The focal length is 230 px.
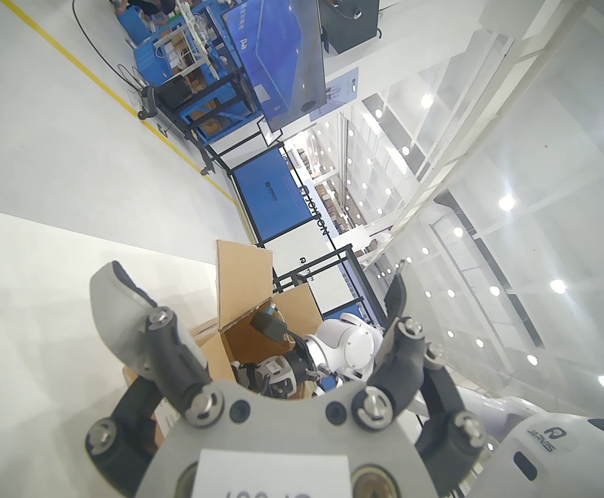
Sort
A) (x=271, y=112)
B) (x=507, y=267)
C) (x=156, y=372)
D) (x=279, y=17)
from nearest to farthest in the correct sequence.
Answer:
(x=156, y=372) < (x=279, y=17) < (x=271, y=112) < (x=507, y=267)

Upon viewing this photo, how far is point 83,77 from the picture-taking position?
140.1 centimetres

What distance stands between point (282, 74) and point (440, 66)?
10.477 ft

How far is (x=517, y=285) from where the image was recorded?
425.8 centimetres

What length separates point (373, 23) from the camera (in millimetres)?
2611

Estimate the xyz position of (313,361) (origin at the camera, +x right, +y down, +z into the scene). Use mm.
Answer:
(42, 187, 383)

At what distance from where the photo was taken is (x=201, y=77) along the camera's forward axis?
99.51 inches

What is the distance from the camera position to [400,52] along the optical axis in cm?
296.2

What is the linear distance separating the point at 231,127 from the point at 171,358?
138.26 inches

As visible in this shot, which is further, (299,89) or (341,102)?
(341,102)

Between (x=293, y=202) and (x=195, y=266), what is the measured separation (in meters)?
3.069

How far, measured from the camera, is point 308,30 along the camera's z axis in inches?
74.69

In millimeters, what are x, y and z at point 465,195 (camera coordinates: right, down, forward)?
(3738, -1197, 4616)

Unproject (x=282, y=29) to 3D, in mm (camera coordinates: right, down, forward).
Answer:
(-51, -1907, 1822)

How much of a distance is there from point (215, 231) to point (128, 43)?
2323 mm

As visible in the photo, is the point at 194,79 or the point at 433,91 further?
the point at 433,91

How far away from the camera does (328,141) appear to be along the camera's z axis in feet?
18.526

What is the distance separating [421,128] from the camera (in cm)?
445.2

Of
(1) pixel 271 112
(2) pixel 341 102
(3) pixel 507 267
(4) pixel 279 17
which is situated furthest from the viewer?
(3) pixel 507 267

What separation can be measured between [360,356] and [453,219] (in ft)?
20.219

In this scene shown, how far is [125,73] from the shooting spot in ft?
6.491

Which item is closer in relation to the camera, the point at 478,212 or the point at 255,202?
the point at 255,202

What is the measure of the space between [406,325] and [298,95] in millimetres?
3017
